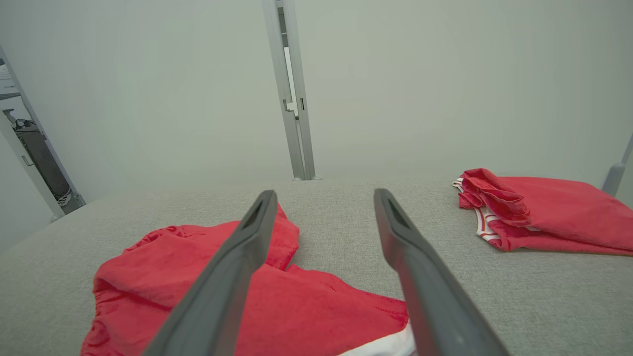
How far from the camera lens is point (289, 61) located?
27.61 inches

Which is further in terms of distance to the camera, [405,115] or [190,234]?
[405,115]

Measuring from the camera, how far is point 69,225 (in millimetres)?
470

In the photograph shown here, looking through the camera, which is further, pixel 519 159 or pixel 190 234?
pixel 519 159

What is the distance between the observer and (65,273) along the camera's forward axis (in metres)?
0.329

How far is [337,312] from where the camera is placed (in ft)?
0.661

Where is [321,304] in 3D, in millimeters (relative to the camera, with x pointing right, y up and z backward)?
(5, -107, -205)

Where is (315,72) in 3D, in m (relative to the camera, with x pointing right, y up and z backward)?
(0.002, 0.299, -0.700)

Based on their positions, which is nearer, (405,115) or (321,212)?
(321,212)

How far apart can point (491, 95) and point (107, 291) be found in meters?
0.871

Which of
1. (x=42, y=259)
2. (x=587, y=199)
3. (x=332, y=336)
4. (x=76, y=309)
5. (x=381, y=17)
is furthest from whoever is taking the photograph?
(x=381, y=17)

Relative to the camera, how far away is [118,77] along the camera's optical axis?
782 millimetres

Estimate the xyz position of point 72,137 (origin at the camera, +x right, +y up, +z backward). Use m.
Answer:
(-0.929, 0.150, -0.902)

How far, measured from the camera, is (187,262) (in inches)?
8.98

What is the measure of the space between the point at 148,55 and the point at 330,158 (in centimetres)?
65.5

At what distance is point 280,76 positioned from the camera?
2.363 ft

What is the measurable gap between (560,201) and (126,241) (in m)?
0.622

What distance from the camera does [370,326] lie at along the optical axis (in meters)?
0.199

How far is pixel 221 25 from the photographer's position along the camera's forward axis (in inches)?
26.82

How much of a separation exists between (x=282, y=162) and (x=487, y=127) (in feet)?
2.077

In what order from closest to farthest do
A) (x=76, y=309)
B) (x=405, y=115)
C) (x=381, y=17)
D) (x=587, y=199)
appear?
(x=76, y=309)
(x=587, y=199)
(x=381, y=17)
(x=405, y=115)

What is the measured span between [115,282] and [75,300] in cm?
15.0

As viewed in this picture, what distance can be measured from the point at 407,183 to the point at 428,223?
136 mm
